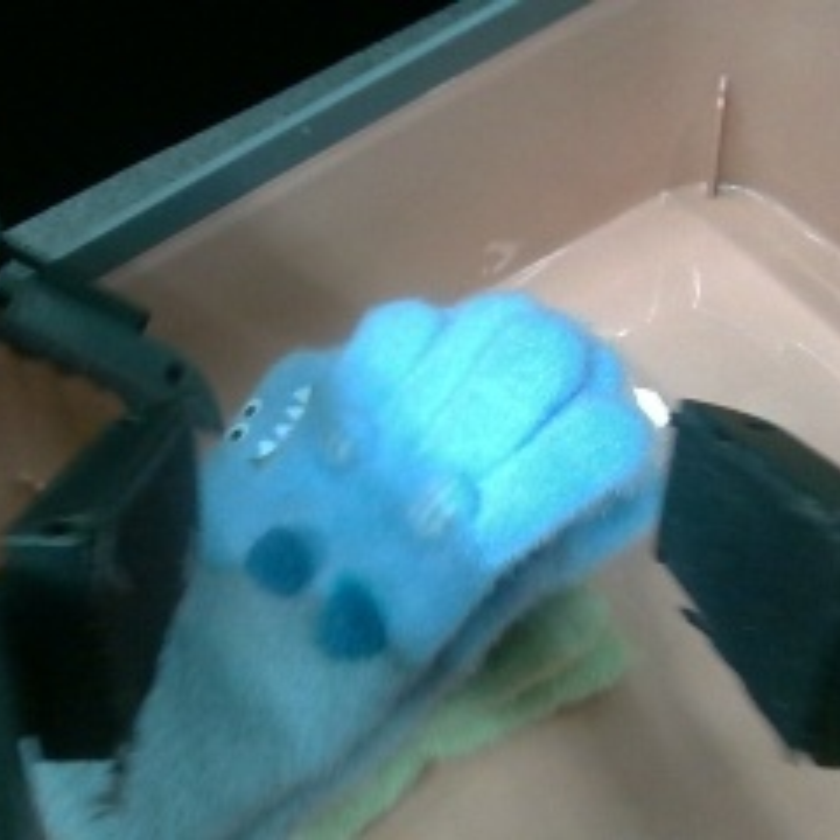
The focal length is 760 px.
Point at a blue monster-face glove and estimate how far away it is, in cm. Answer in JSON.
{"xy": [432, 467], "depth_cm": 14.5}
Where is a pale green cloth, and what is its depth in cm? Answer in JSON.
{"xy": [554, 663], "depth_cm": 15.6}
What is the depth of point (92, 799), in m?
0.113
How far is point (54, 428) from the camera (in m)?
0.219
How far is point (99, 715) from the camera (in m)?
0.076
